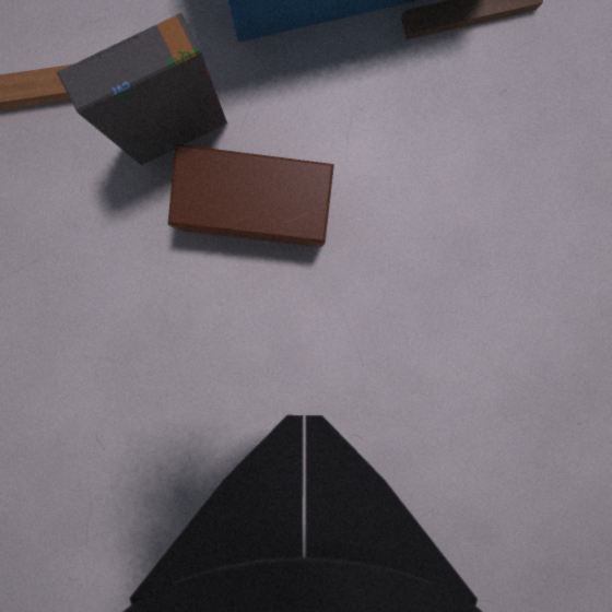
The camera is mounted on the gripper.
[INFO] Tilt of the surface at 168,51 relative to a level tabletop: 0°
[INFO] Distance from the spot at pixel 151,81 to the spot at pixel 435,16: 6.0in
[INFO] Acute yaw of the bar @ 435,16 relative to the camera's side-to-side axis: 14°
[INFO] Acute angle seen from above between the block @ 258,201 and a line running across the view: 6°
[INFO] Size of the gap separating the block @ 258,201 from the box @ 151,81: 0.3in
